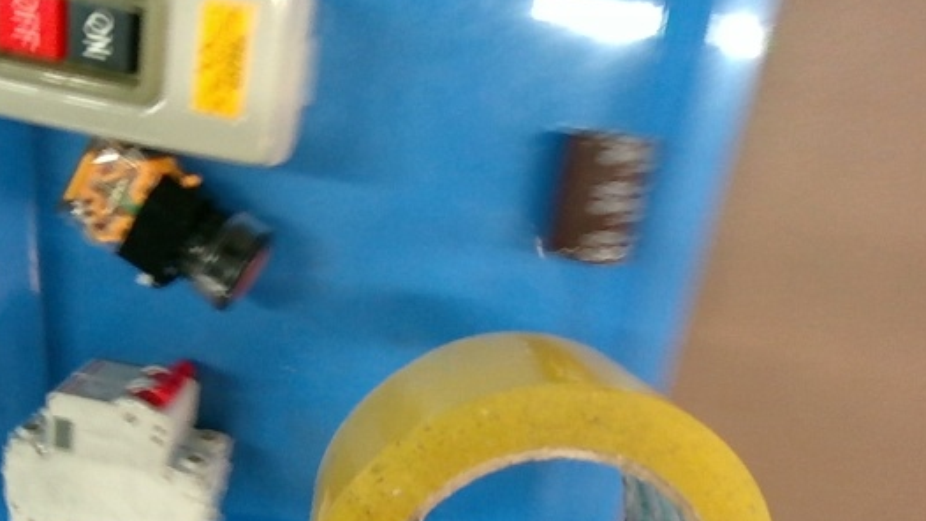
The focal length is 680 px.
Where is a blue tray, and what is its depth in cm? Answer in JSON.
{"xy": [405, 205], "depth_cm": 25.4}
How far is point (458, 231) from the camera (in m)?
0.26
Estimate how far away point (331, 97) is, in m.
0.24
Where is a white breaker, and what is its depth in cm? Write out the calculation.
Location: (113, 467)
Opposite edges: (10, 435), (227, 471)
Size in pixels = sqrt((227 - 10)^2 + (471 - 435)^2) = 220 px
True size: about 8.4 cm
Depth = focal length * true size / size in pixels = 680 * 8.4 / 220 = 26.0 cm
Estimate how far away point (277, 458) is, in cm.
29.8
